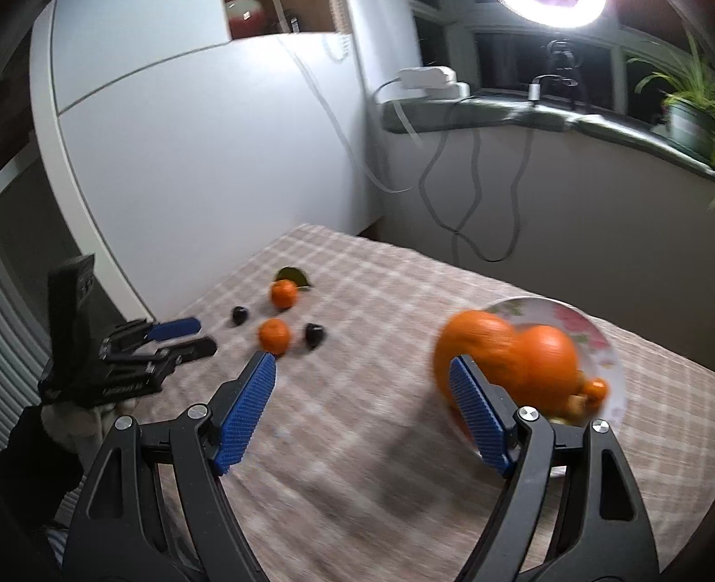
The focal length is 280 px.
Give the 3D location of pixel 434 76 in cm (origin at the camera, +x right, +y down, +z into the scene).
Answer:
(16.1, -44.5, 44.0)

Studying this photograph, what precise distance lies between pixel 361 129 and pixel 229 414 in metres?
0.675

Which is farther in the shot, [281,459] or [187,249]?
[187,249]

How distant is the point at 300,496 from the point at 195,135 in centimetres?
48.8

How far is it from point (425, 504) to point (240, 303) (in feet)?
1.122

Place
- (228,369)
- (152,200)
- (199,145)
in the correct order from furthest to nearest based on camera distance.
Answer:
1. (199,145)
2. (152,200)
3. (228,369)

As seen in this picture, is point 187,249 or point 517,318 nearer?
point 517,318

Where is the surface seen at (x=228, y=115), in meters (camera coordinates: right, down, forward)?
(-0.217, -0.292, 0.364)

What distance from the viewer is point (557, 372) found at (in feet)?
0.489

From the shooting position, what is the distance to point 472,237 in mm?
593

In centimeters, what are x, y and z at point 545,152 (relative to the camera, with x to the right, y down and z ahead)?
(34.3, -24.9, 37.5)

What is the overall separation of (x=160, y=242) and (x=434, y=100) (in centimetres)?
58.4

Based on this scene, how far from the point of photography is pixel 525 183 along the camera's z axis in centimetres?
44.0

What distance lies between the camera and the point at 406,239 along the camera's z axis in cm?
75.0

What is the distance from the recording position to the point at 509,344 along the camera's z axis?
0.476 feet

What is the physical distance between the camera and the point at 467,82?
0.901 metres

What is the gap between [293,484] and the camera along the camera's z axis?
18.2 centimetres

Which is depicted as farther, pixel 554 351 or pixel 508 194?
pixel 508 194

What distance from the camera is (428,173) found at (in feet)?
1.869

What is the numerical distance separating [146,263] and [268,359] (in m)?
0.388

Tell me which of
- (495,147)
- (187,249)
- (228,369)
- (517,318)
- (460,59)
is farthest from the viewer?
(460,59)

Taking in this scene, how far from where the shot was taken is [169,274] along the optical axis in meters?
0.386

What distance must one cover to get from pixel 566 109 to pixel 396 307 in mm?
505
